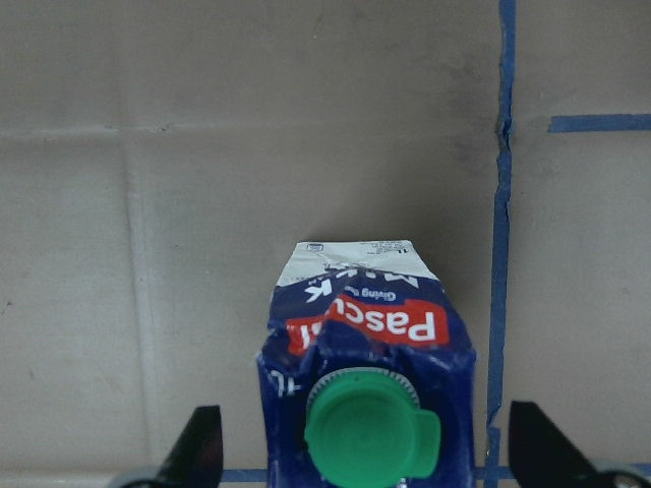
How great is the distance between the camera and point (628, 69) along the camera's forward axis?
0.285 metres

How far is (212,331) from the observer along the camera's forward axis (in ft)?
1.041

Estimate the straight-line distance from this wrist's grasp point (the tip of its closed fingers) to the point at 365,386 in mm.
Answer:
42

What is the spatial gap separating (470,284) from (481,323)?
1.11 inches

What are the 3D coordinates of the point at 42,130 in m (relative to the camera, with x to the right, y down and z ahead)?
(-0.181, -0.073, 0.299)

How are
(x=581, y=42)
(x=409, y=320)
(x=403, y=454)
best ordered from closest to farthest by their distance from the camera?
(x=403, y=454), (x=409, y=320), (x=581, y=42)

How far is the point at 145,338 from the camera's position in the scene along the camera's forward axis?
1.046 ft

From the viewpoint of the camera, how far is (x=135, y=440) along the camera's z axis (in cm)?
33.1

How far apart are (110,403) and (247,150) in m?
0.199

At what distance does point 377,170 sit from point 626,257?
0.170m

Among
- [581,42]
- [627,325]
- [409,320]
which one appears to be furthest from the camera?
[627,325]

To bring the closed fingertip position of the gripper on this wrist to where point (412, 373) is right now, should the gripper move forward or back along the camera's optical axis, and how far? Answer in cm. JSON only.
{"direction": "back", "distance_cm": 3.0}

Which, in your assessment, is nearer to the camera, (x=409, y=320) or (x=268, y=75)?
(x=409, y=320)

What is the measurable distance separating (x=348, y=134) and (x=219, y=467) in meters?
0.210

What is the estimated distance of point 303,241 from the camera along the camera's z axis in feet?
1.005

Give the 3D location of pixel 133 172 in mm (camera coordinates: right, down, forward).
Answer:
(-123, -47, 302)

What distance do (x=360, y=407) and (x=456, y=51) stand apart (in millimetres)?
239

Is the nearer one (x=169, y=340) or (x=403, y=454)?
(x=403, y=454)

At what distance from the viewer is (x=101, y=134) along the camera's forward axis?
0.298m

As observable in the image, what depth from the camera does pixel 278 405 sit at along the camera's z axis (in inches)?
4.98

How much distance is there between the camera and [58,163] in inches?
11.88

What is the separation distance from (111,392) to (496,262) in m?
0.275

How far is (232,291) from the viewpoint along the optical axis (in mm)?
313

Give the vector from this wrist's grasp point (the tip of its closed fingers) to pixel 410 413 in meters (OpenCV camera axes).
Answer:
(0.009, -0.014, -0.038)

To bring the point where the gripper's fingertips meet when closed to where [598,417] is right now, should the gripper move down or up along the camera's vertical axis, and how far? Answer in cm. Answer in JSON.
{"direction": "down", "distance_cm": 6.0}

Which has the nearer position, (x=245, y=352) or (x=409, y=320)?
(x=409, y=320)

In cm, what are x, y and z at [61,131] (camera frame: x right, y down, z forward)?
(-16.8, -7.2, 29.9)
